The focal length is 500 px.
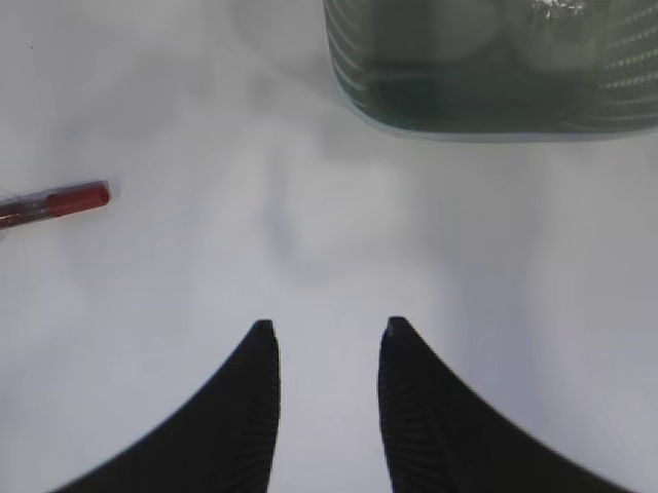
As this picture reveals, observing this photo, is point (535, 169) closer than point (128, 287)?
Yes

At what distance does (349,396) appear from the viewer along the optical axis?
296 millimetres

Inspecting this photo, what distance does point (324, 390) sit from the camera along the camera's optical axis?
297 millimetres

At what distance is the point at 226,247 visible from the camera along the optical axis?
0.299 meters

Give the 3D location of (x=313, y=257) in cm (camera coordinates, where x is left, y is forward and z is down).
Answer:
(1.1, 29.4, 1.7)

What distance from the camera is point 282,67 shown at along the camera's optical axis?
29.0cm

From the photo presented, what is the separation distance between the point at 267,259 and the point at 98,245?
10.5 centimetres

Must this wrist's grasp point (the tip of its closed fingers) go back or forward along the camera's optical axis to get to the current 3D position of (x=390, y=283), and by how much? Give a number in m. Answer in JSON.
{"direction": "forward", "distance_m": 0.169}

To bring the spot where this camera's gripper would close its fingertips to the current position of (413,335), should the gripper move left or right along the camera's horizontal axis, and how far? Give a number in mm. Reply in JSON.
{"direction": "right", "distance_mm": 18}

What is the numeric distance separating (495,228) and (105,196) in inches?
8.89

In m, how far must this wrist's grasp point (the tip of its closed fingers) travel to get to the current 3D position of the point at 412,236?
0.174

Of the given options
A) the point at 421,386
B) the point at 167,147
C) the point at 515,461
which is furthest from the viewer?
the point at 167,147

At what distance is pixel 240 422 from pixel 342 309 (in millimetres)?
219

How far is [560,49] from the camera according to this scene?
10.69 inches

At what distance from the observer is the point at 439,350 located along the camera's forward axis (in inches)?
11.37

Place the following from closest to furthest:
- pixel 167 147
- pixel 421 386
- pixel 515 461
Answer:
pixel 515 461, pixel 421 386, pixel 167 147

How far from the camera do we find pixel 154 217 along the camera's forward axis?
30.3 centimetres

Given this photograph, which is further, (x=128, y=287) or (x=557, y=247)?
(x=128, y=287)

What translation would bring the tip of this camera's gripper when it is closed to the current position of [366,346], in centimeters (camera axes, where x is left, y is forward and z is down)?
(-2.2, 17.2, 4.4)

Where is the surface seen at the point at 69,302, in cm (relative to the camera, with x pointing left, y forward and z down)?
(16.0, 31.1, 4.6)

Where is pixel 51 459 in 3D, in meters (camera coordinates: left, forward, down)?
(0.175, 0.318, 0.145)

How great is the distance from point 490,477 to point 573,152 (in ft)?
0.825

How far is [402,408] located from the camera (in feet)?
0.307

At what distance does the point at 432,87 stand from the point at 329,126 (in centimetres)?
6.1

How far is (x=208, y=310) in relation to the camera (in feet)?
0.991

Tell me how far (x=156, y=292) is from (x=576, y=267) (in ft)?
0.792

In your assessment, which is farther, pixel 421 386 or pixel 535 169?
pixel 535 169
